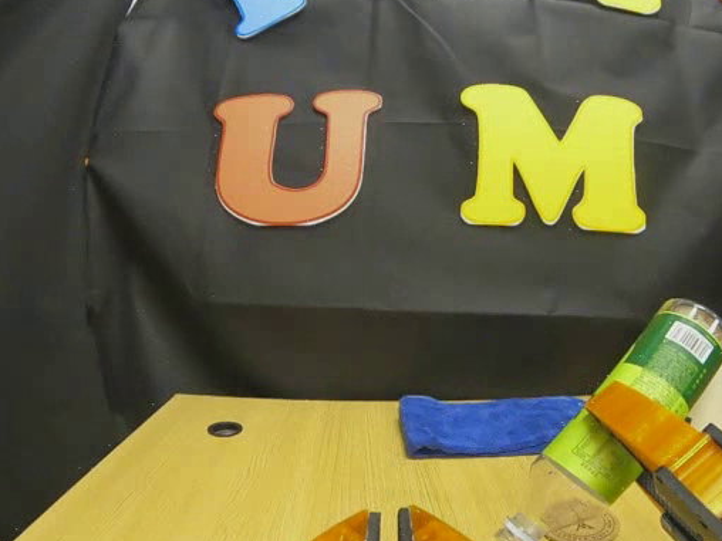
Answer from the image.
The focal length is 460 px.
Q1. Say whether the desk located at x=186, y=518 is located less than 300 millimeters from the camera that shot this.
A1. No

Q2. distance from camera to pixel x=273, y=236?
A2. About 78.9 centimeters

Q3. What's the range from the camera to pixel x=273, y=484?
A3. About 46.6 centimeters

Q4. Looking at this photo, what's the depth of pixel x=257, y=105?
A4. About 82.8 centimeters

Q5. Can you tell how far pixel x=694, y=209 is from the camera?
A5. About 68.3 centimeters

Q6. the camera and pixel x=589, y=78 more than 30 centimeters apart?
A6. Yes

